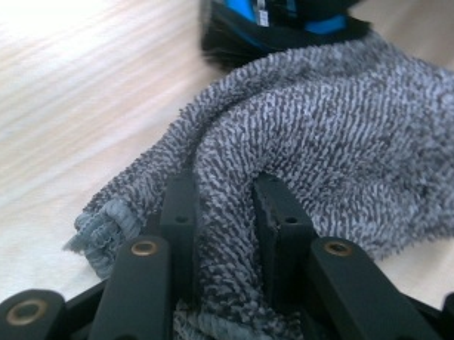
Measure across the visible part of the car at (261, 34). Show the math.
Physical span ≈ 6.5 cm
Opposite edges: (201, 34), (364, 34)
Span in the image = 364 - 201 = 163 px
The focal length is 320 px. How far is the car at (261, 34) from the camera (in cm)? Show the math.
Distance from the camera = focal length · physical span / span in the image = 320 · 6.5 / 163 = 12.8 cm
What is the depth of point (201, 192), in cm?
8.9
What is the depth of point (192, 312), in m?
0.08
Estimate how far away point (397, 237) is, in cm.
9.8
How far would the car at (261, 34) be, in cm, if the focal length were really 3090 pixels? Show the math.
Distance from the camera = focal length · physical span / span in the image = 3090 · 6.5 / 163 = 123.2 cm
